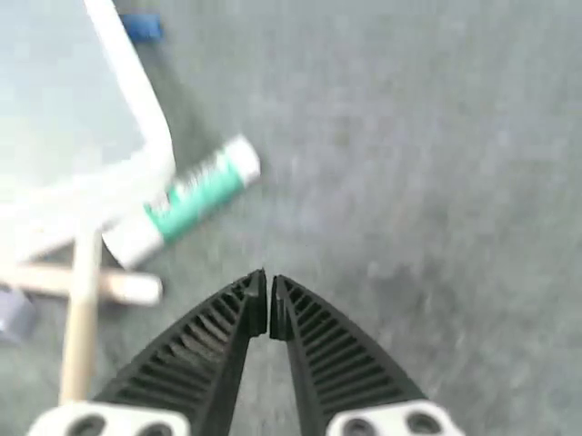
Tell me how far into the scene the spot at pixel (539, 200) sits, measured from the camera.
Roughly 20.0 centimeters.
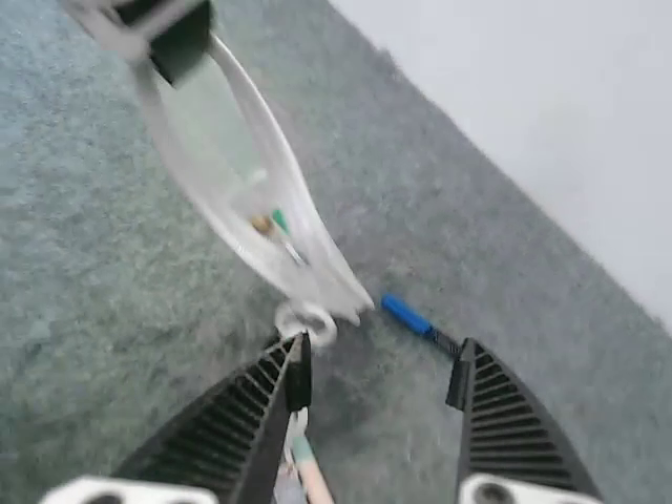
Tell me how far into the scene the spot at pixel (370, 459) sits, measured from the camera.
Roughly 29.4 centimeters.
